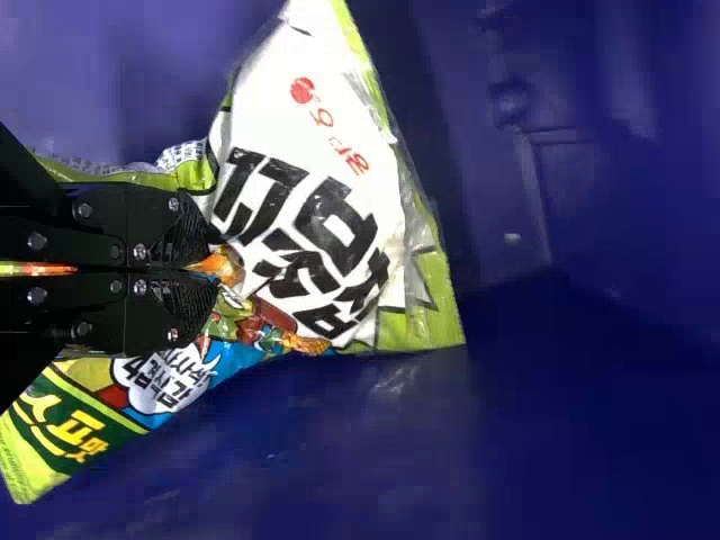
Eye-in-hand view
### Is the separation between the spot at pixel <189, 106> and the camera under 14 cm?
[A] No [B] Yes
A

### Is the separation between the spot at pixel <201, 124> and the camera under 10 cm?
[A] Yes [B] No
B

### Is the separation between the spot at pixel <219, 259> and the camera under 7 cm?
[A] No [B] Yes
A

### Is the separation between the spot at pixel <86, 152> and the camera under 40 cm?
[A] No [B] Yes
B

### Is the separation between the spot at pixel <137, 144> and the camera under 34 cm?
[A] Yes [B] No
A

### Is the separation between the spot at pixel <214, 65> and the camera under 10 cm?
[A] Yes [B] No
B

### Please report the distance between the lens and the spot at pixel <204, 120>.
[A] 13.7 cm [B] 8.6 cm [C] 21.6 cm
C

